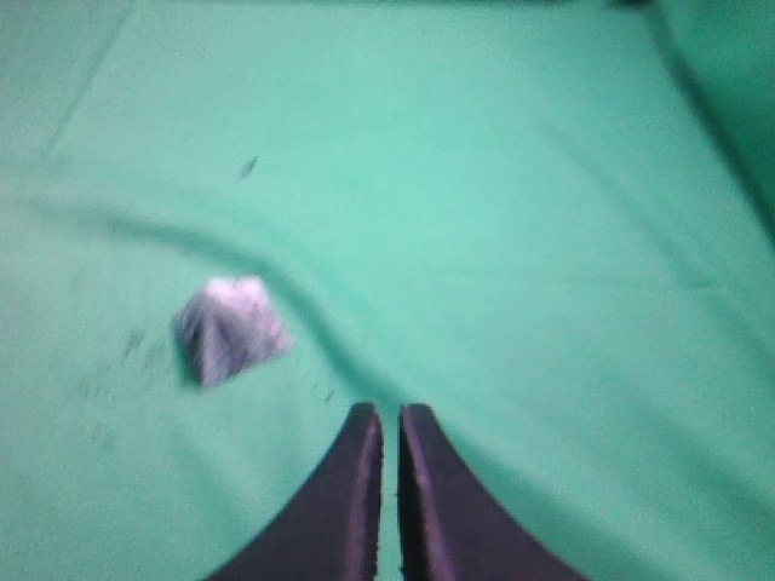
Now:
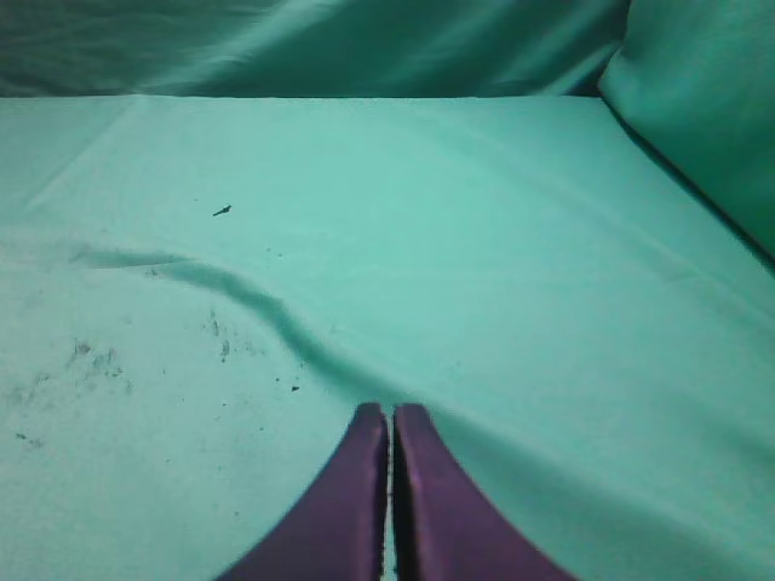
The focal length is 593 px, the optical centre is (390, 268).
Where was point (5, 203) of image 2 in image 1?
[29, 149]
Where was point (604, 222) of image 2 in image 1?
[635, 206]
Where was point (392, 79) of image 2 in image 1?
out of view
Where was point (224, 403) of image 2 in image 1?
[268, 412]
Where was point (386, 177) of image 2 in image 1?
[416, 125]
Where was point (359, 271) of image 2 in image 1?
[387, 259]
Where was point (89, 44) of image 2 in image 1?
out of view
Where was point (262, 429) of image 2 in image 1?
[303, 442]
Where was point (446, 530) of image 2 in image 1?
on the gripper
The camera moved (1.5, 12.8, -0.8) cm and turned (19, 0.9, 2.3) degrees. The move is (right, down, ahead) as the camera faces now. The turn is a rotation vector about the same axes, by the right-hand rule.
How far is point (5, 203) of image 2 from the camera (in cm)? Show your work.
Match in image 1: (29, 149)
Lens distortion: small
Corrected for the turn = (29, 149) rotated by (-19, -0.9, -2.3) degrees = (18, 362)
Parallax in y = 362 - 203 = 159 px
Pixels from centre = 362 - 268 = 94 px
Depth = (focal length * move down - pixels from centre * move ahead) / parallax = (593 * 12.8 - 94 * (-0.8)) / 159 = (7590.4 - (-75.2)) / 159 = 7665.6 / 159 = 48.2 cm
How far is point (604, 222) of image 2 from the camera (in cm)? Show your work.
Match in image 1: (635, 206)
Lens distortion: small
Corrected for the turn = (635, 206) rotated by (-19, -0.9, -2.3) degrees = (630, 395)
Parallax in y = 395 - 222 = 173 px
Pixels from centre = 395 - 268 = 127 px
Depth = (focal length * move down - pixels from centre * move ahead) / parallax = (593 * 12.8 - 127 * (-0.8)) / 173 = (7590.4 - (-101.6)) / 173 = 7692 / 173 = 44.5 cm
